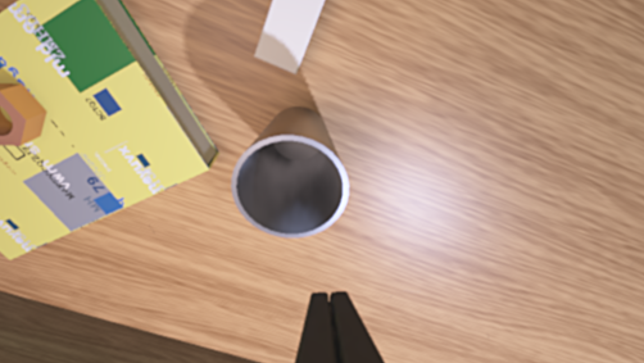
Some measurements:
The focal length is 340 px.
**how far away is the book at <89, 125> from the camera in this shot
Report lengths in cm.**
24.4

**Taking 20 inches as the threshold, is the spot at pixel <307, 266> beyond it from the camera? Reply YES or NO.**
NO.

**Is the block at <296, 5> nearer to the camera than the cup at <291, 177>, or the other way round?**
block

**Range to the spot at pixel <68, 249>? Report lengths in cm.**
33.9

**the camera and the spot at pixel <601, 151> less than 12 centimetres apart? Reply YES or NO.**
NO.

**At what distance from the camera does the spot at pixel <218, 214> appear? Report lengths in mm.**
321

